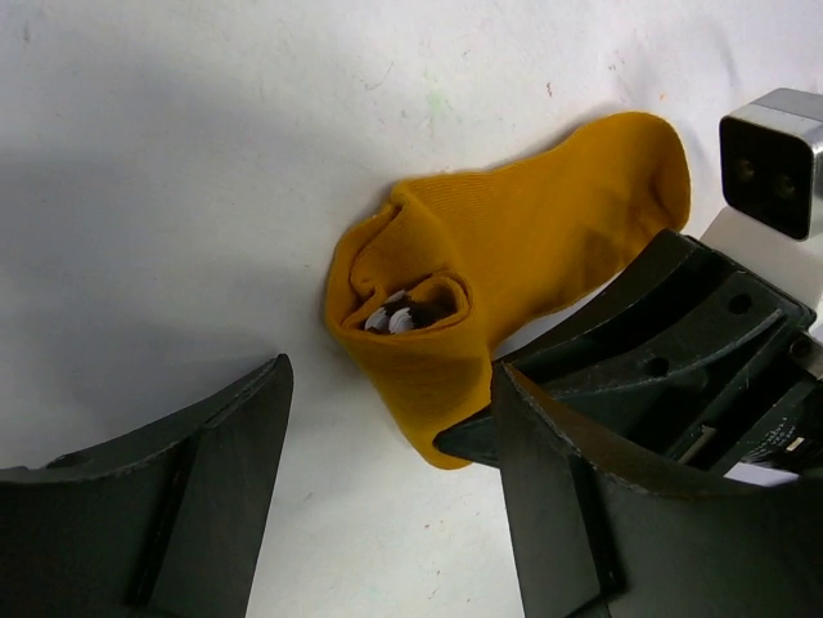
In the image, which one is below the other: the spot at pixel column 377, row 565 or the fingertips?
the spot at pixel column 377, row 565

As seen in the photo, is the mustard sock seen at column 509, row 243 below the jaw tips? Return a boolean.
false

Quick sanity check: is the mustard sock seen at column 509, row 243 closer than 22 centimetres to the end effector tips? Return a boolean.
true

